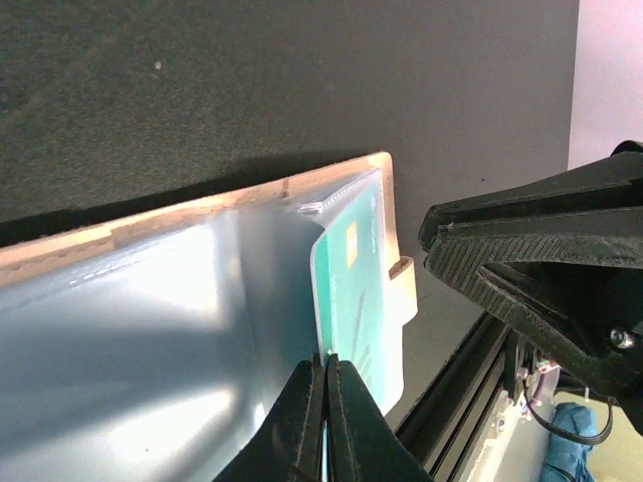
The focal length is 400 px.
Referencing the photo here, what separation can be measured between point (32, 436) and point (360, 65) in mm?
127

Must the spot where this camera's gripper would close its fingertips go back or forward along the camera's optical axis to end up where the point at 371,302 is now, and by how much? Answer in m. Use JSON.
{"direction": "forward", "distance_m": 0.030}

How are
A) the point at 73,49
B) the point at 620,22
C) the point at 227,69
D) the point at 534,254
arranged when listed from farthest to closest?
the point at 620,22 > the point at 534,254 > the point at 227,69 > the point at 73,49

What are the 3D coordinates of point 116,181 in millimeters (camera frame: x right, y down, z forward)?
(-38, -12, 72)

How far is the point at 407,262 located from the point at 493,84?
0.154 m

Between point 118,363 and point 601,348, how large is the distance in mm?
136

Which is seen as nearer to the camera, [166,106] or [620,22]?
[166,106]

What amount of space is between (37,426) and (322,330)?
0.196 ft

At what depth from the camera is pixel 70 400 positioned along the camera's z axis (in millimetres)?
68

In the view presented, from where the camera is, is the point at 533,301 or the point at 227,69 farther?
the point at 533,301

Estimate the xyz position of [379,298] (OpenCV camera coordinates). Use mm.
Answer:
(19, 18, 130)

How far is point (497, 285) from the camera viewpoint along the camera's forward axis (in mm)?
123

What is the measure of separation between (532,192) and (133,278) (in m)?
0.118

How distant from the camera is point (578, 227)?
107 millimetres

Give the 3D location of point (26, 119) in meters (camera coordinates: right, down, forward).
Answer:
(-0.046, -0.019, 0.061)

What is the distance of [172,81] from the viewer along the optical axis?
7.9cm

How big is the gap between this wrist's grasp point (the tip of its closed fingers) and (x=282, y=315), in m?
0.019

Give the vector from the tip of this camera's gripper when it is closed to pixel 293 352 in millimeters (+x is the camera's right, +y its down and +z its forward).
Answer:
(-8, -4, 10)

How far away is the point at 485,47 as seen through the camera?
0.226 m

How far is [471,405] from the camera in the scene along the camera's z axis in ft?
0.899

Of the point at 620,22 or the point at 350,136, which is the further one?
the point at 620,22

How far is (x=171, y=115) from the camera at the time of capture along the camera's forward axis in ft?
0.260

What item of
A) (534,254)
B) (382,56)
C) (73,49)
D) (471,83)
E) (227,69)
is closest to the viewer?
(73,49)

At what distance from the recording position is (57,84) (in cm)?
6.3

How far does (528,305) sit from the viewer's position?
124mm

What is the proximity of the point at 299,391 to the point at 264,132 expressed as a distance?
0.205ft

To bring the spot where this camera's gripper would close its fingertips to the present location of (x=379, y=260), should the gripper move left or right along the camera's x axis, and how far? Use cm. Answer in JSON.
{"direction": "right", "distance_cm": 1.8}
